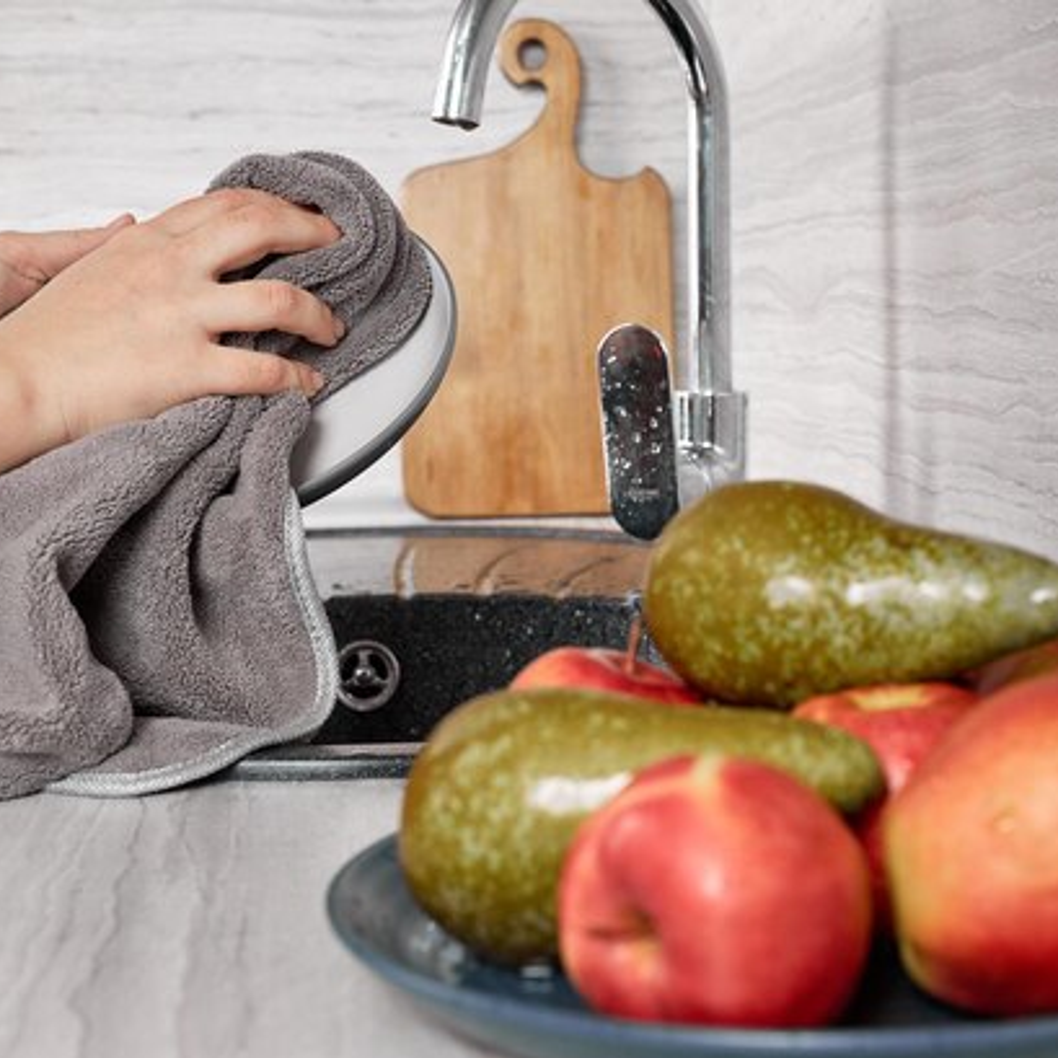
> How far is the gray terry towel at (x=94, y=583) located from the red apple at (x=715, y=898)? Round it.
about 0.5 meters
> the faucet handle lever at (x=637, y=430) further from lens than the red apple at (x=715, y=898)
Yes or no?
yes
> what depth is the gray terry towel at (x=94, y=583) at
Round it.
about 1.3 meters
